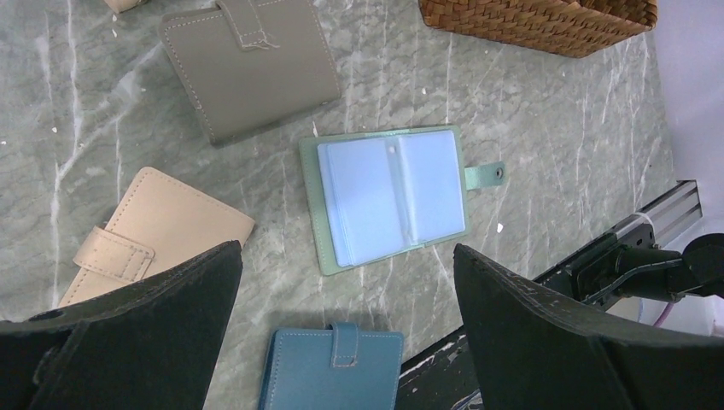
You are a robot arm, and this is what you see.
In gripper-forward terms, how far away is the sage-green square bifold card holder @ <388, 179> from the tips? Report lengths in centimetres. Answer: 13.0
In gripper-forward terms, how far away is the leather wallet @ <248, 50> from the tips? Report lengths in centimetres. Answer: 14.5
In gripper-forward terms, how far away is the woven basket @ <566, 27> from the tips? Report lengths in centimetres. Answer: 28.6
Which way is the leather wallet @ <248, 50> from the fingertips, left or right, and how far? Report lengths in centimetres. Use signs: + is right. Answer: -6.8
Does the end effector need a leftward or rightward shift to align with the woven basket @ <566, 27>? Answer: right
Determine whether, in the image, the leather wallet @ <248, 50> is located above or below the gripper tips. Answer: above
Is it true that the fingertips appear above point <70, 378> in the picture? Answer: yes
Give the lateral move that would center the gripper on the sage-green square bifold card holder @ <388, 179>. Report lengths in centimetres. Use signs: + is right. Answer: 2.7
